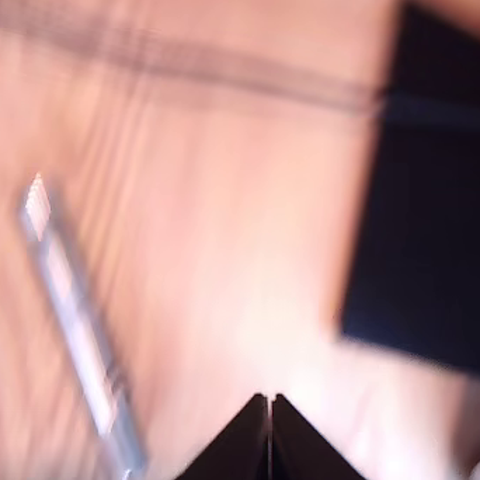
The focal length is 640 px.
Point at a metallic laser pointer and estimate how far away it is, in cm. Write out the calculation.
Location: (103, 383)
Edges: (30, 186), (135, 474)
Size in pixels = √((135 − 30)² + (474 − 186)²) = 307 px
Physical size ≈ 11.7 cm
Distance from the camera = focal length × physical size ÷ size in pixels = 640 × 11.7 ÷ 307 = 24.4 cm
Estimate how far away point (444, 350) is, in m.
0.320
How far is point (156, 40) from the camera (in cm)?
25.7
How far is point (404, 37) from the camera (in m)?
0.315
